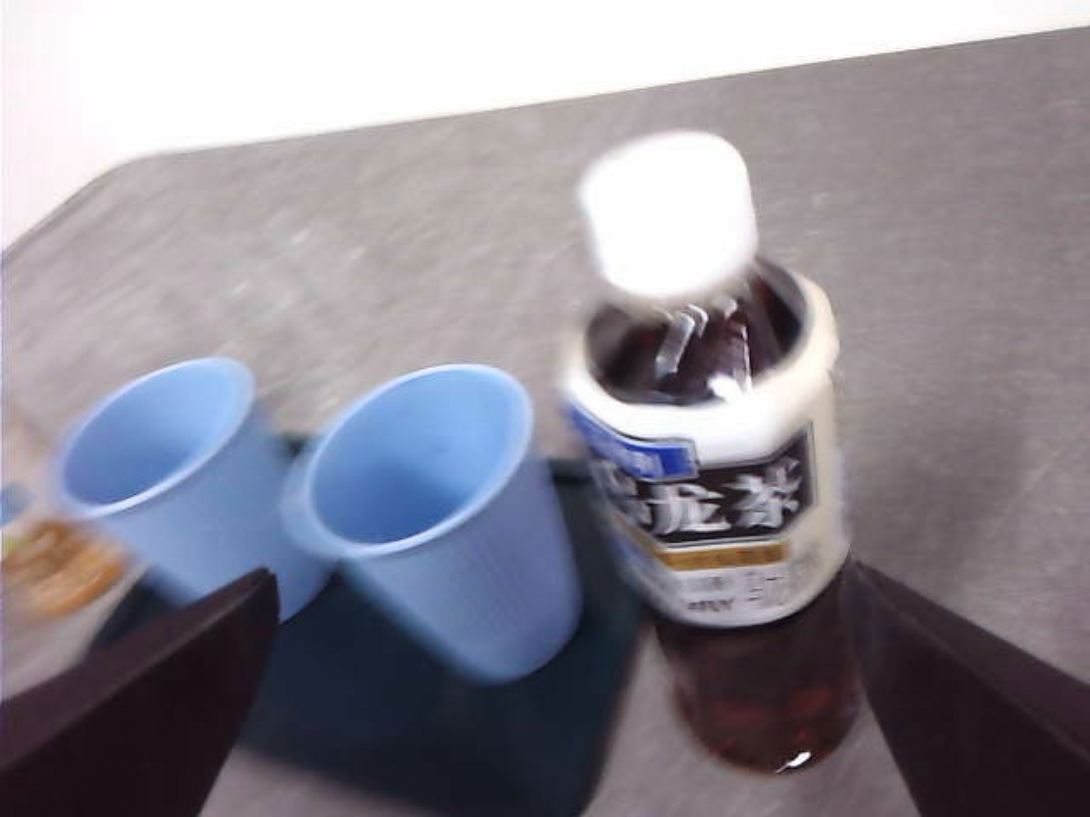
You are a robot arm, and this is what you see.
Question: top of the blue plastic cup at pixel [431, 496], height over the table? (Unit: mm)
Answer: 108

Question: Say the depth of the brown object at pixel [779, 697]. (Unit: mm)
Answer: 219

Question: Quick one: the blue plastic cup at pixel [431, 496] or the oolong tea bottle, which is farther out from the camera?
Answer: blue plastic cup

